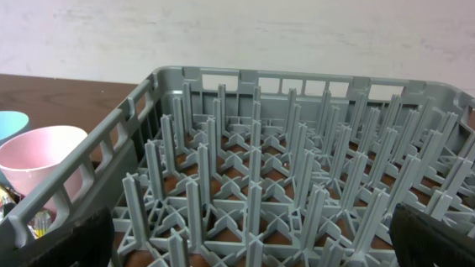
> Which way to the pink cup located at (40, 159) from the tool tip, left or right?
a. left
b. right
a. left
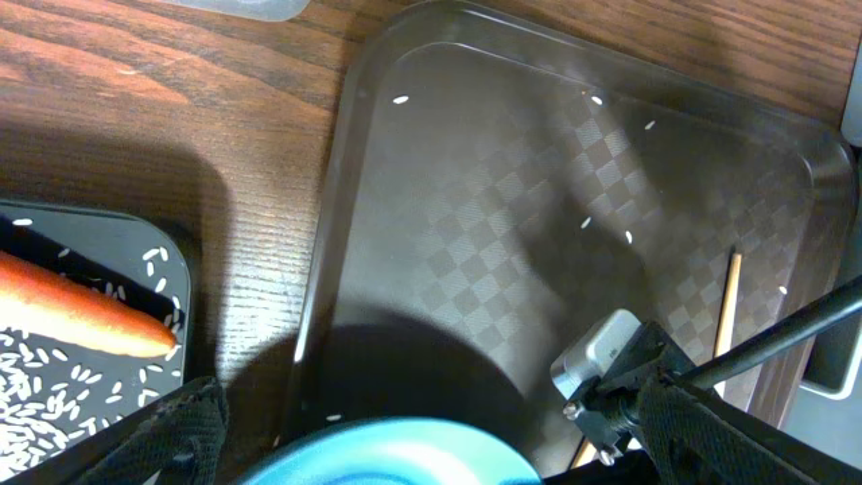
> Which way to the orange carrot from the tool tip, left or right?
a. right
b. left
b. left
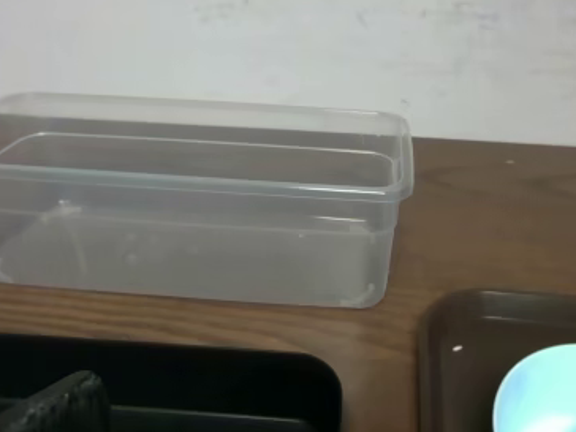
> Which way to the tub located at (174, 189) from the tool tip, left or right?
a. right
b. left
b. left
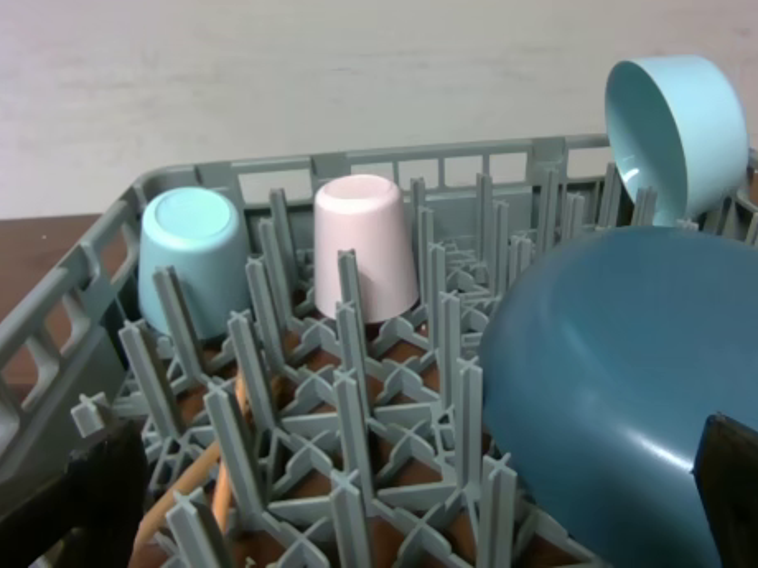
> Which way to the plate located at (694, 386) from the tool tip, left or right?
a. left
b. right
b. right
